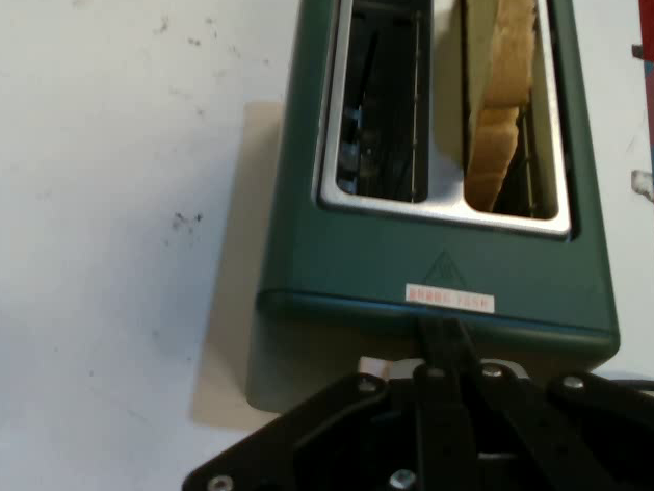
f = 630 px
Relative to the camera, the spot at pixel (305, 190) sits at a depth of 22 centimetres.
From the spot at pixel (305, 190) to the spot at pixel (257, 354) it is 7 centimetres.
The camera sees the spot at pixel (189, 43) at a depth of 46 centimetres.
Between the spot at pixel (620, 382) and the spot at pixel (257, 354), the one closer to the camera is the spot at pixel (257, 354).
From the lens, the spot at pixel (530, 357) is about 21 centimetres away.
